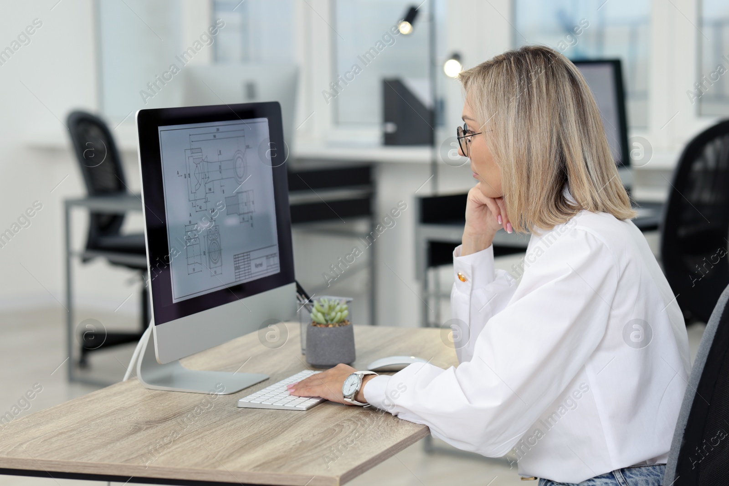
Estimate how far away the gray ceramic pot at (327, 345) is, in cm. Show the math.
Endpoints: (306, 345), (354, 345)
Real span ≈ 8.0 cm
Apparent span = 354 − 306 = 48 px
Focal length ≈ 1890 px
Depth = focal length × real span / apparent span = 1890 × 8.0 / 48 = 315.0 cm
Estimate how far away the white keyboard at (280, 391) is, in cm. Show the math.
Endpoints: (240, 406), (319, 371)
Real span ≈ 13.4 cm
Apparent span = √((319 − 240)² + (406 − 371)²) = 86 px
Depth = focal length × real span / apparent span = 1890 × 13.4 / 86 = 294.5 cm
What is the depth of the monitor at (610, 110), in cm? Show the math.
Endpoints: (586, 60), (629, 164)
Real span ≈ 28.3 cm
Apparent span = √((629 − 586)² + (164 − 60)²) = 113 px
Depth = focal length × real span / apparent span = 1890 × 28.3 / 113 = 473.3 cm
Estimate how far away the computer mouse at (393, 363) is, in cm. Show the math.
Endpoints: (367, 365), (427, 361)
Real span ≈ 9.7 cm
Apparent span = √((427 − 367)² + (365 − 361)²) = 60 px
Depth = focal length × real span / apparent span = 1890 × 9.7 / 60 = 305.6 cm
